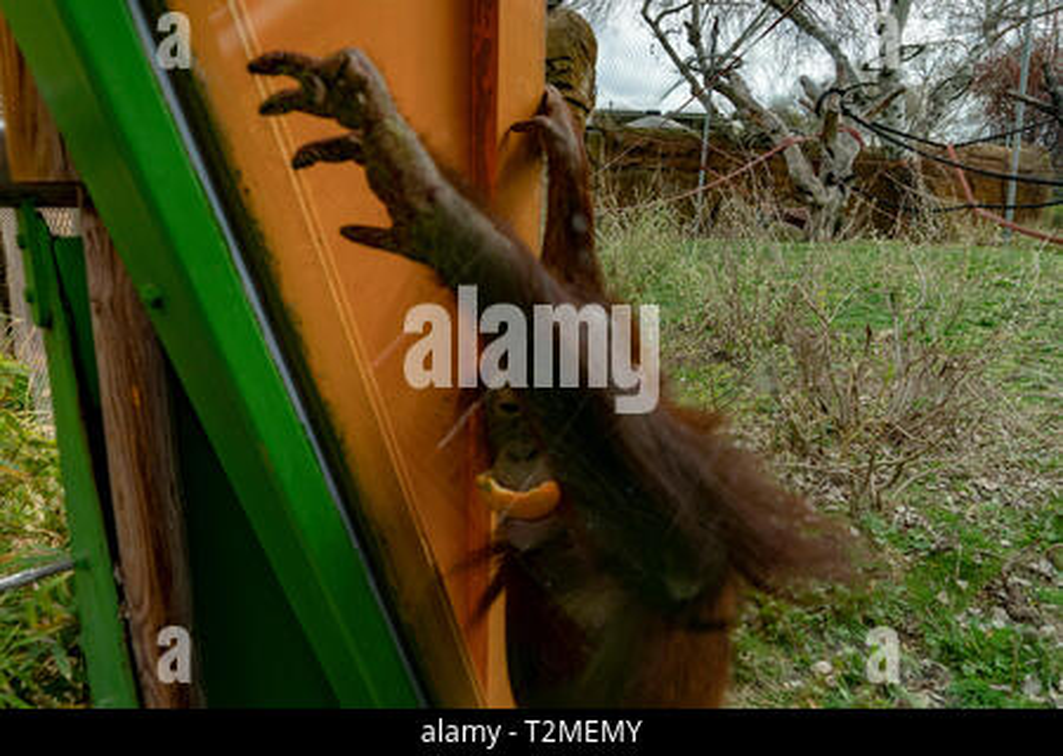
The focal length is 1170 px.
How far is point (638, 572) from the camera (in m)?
1.89
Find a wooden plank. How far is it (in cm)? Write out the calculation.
Pixel: (138, 468)
Opposite edges: (90, 209), (171, 705)
Size in pixels = √((171 − 90)² + (705 − 209)²) = 503 px
Actual size ≈ 83.4 cm
Distance from the camera = focal length × actual size ÷ size in pixels = 1170 × 83.4 ÷ 503 = 194.0 cm
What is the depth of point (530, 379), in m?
1.74
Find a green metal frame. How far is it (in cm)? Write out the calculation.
Pixel: (76, 450)
Opposite edges: (29, 204), (114, 705)
Size in pixels = √((114 − 29)² + (705 − 204)²) = 508 px
Actual size ≈ 86.7 cm
Distance from the camera = focal length × actual size ÷ size in pixels = 1170 × 86.7 ÷ 508 = 199.7 cm
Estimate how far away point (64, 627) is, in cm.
266.3
